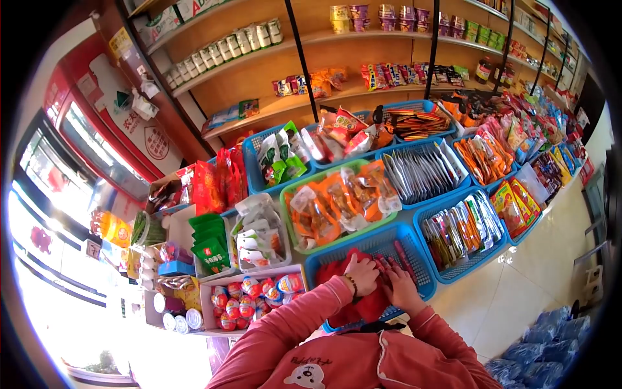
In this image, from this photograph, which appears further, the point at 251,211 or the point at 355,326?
the point at 251,211

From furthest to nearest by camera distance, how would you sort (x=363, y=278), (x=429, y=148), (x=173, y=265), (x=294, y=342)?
(x=429, y=148) > (x=173, y=265) > (x=363, y=278) > (x=294, y=342)

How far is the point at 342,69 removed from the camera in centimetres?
135.4

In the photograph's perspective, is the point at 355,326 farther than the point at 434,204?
No

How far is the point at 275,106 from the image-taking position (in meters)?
1.465

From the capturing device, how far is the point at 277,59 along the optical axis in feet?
4.089

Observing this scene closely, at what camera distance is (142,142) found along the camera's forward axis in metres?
1.177

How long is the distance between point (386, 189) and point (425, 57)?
60.67 inches

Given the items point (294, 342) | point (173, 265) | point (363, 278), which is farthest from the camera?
point (173, 265)

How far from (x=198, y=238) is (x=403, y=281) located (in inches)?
24.87

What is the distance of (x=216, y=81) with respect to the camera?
1.268 metres

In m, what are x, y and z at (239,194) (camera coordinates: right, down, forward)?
(-0.288, -0.005, 0.719)

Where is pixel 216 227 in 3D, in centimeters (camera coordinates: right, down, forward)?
(-30.5, 9.6, 55.8)

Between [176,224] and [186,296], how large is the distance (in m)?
0.312

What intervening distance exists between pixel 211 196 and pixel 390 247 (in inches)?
25.66

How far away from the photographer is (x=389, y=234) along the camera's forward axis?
0.572m

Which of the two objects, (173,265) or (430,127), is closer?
(173,265)

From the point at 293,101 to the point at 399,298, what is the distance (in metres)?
1.475

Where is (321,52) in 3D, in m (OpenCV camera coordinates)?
(0.053, -1.175, 1.329)

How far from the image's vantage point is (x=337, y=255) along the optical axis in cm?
56.7

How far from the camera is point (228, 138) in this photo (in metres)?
1.830

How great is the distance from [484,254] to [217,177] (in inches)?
39.32

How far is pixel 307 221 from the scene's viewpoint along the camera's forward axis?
609mm
